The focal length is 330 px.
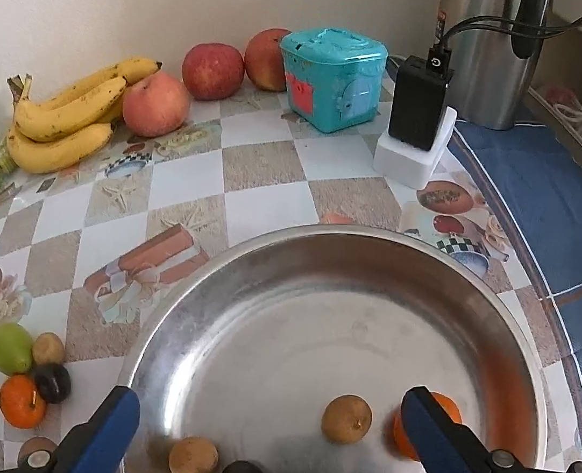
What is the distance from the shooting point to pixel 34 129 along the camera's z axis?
0.283 m

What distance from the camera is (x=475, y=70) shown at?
11.83 inches

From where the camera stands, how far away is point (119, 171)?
0.294m

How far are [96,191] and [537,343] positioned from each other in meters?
0.394

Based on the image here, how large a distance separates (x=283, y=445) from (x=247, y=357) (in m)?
0.056

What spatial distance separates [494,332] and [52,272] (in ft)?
1.085

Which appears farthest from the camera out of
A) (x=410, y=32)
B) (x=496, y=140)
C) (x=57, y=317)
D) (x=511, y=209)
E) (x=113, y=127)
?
(x=410, y=32)

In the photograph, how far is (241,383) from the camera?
0.172 meters

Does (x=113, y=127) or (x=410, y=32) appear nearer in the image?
(x=113, y=127)

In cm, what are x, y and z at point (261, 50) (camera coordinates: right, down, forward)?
(-2.8, -21.2, 33.0)

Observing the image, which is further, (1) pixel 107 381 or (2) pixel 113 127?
(2) pixel 113 127

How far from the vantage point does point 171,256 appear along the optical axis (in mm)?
228

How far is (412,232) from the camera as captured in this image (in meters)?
0.233

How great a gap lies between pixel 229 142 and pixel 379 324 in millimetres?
213

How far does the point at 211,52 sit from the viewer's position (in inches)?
12.97

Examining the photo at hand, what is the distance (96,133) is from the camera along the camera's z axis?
306mm

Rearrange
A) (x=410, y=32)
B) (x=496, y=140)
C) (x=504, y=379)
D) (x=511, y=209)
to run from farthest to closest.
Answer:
(x=410, y=32)
(x=496, y=140)
(x=511, y=209)
(x=504, y=379)

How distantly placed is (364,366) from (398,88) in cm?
19.2

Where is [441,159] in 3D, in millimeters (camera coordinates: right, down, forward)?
(142, -78, 286)

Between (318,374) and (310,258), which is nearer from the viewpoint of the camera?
(318,374)

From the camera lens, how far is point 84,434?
0.065 metres

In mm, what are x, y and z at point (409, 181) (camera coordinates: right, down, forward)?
(98, -48, 259)

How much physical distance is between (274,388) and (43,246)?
249mm
